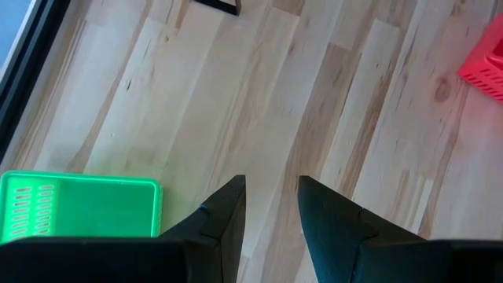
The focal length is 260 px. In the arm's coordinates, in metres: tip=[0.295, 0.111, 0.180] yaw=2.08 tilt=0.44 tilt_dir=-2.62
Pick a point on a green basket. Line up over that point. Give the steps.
Green basket: at (56, 204)
Spot straight below the gripper: (263, 175)
Gap right in the image ≈ -0.242 m
Gap up in the image ≈ -0.034 m
Image right, in the arm's axes = (cos(yaw), sin(yaw)) = (cos(2.08), sin(2.08)) = (-0.487, 0.873)
Image up, in the arm's axes = (-sin(yaw), cos(yaw)) = (-0.873, -0.487)
Move = gap right × image right + gap up × image up = -0.242 × (-0.487, 0.873) + (-0.034) × (-0.873, -0.487) = (0.148, -0.195) m
Goal = tip + move = (0.295, 0.111) + (0.148, -0.195) = (0.443, -0.084) m
Length of the move = √(0.148² + (-0.195)²) = 0.245 m
Lined up already (within 0.02 m)? 0.245 ≥ 0.02, so no
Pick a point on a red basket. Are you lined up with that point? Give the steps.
Red basket: at (481, 71)
Spot straight below the gripper: (263, 175)
Gap right in the image ≈ 0.241 m
Gap up in the image ≈ 0.115 m
Image right, in the arm's axes = (cos(yaw), sin(yaw)) = (cos(2.08), sin(2.08)) = (-0.487, 0.873)
Image up, in the arm's axes = (-sin(yaw), cos(yaw)) = (-0.873, -0.487)
Move = gap right × image right + gap up × image up = 0.241 × (-0.487, 0.873) + 0.115 × (-0.873, -0.487) = (-0.218, 0.154) m
Goal = tip + move = (0.295, 0.111) + (-0.218, 0.154) = (0.077, 0.265) m
Length of the move = √((-0.218)² + 0.154²) = 0.267 m
Lined up (within 0.02 m)? 0.267 ≥ 0.02, so no
